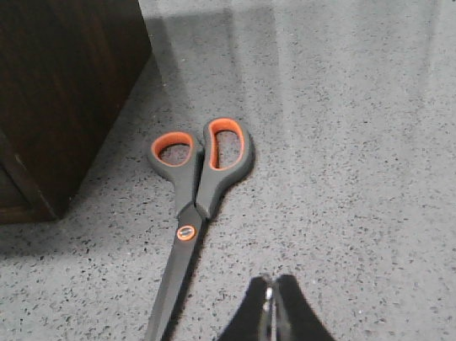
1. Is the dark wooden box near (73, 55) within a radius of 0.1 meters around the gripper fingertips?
No.
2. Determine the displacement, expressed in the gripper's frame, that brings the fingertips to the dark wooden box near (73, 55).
Left by 0.137 meters, up by 0.059 meters, forward by 0.211 meters.
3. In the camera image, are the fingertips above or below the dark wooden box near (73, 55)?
Below.
